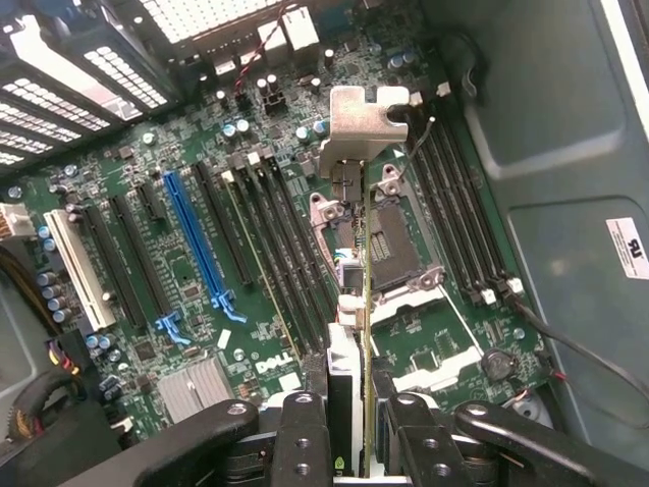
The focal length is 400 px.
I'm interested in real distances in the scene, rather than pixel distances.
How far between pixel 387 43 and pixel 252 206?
0.15 meters

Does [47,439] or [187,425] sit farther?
[47,439]

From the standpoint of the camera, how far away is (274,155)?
281 mm

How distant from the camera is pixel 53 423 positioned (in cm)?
22.9

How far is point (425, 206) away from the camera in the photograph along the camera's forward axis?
28.7 cm

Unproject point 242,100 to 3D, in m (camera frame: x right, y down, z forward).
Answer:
(-0.056, -0.098, 0.276)

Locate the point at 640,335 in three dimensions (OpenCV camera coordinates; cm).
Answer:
(15.8, 4.6, 19.8)

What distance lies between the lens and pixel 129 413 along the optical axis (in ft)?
0.94

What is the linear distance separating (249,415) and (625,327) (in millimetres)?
205

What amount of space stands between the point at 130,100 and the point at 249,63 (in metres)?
0.08

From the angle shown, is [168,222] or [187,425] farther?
[168,222]

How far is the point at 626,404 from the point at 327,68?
0.28 m

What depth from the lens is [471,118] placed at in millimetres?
285

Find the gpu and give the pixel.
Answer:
[347, 339]

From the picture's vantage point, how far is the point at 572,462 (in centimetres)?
8.4

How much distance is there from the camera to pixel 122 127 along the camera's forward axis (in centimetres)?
27.7

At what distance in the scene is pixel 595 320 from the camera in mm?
230

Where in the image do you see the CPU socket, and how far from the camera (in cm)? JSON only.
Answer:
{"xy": [398, 244], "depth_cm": 28.6}

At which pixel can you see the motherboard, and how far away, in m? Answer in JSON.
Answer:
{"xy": [203, 274], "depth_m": 0.275}

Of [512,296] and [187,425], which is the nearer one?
[187,425]
